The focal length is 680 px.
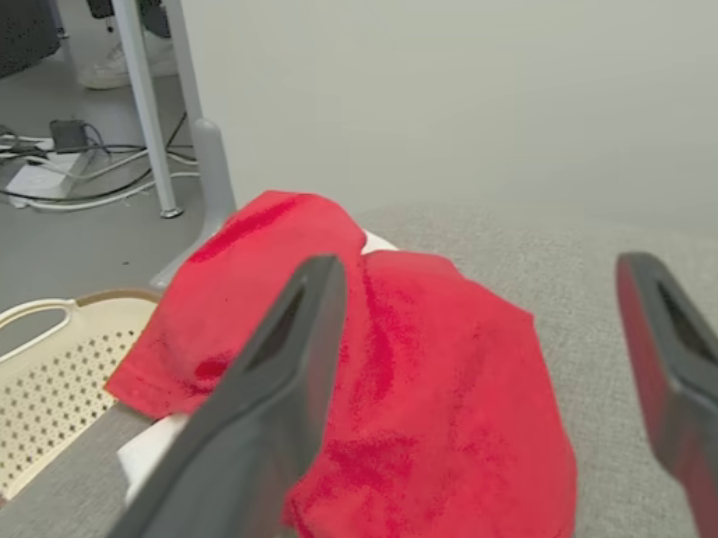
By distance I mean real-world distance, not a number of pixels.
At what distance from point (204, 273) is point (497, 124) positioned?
0.518m

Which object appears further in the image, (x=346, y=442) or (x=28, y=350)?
(x=28, y=350)

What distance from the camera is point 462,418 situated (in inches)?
9.08

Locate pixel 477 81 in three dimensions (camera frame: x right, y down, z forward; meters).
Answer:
(0.131, -0.211, 0.750)

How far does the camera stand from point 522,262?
389 millimetres

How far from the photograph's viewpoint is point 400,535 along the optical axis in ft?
0.685

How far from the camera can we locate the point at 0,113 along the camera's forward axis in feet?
6.058

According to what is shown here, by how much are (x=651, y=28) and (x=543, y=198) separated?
23.3cm

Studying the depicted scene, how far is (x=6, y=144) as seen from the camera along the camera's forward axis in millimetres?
1572

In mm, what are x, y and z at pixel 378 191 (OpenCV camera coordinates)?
(26, -100, 901)

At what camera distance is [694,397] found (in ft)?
0.242

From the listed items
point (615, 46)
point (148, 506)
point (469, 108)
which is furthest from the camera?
point (469, 108)

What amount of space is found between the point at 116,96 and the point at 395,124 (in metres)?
1.291

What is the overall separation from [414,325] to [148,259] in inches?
40.91

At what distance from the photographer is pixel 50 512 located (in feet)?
0.955

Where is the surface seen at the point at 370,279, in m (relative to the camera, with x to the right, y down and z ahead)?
(0.005, 0.004, 0.267)

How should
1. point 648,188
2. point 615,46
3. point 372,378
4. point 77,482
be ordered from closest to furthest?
point 372,378, point 77,482, point 615,46, point 648,188

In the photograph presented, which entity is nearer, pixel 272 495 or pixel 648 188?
pixel 272 495

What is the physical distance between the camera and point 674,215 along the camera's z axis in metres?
0.711

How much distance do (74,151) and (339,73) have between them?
860mm

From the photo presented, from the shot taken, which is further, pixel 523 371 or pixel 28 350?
pixel 28 350

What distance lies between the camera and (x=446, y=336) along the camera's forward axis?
0.805 ft

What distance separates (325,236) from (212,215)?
760 mm
